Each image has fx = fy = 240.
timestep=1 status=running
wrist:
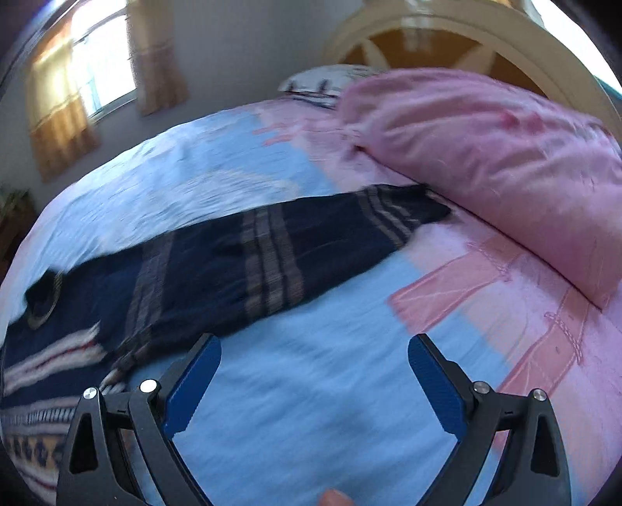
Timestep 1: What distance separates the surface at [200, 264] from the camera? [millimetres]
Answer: 236 mm
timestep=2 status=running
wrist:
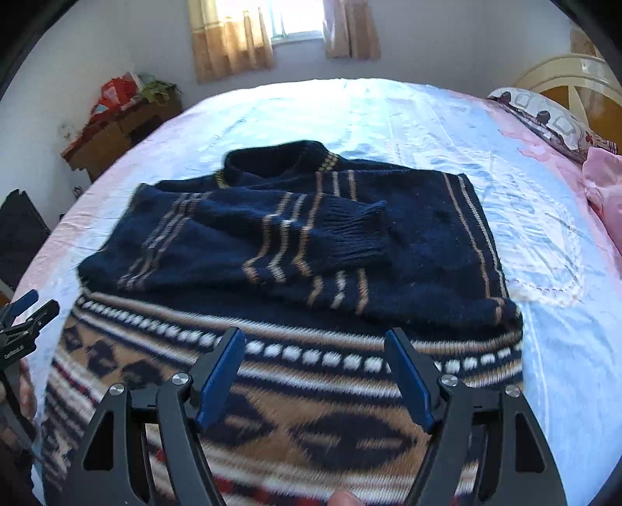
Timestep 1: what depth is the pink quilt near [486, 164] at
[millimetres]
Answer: 210 mm
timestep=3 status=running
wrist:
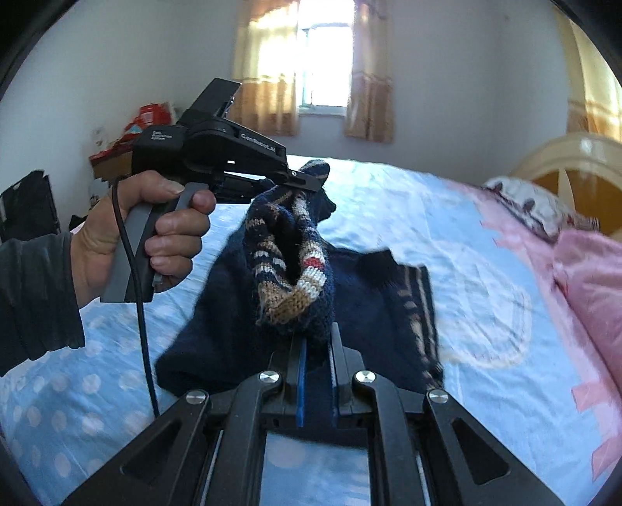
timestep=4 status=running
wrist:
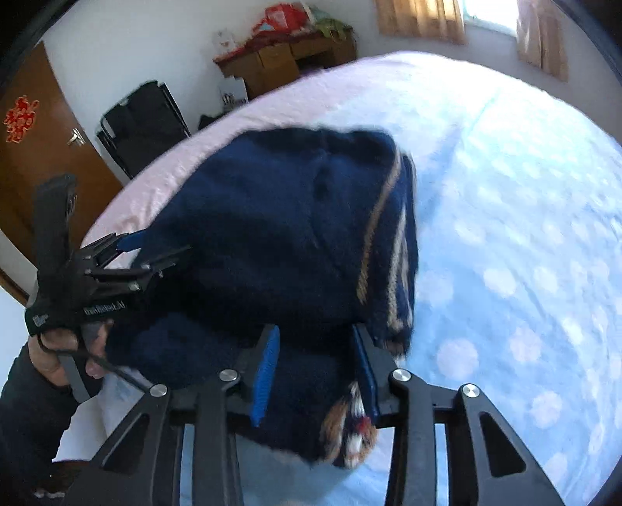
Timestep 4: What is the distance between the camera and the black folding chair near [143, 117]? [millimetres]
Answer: 1088 mm
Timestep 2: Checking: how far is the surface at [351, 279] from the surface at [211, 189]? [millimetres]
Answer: 210 mm
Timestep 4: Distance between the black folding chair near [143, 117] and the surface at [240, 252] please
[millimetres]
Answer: 1786 mm
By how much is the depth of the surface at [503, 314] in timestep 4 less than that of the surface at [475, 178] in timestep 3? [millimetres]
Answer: 1569 mm
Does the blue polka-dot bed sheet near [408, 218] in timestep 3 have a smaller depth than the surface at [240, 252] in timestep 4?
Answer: no
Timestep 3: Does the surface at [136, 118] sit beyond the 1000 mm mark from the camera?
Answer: yes
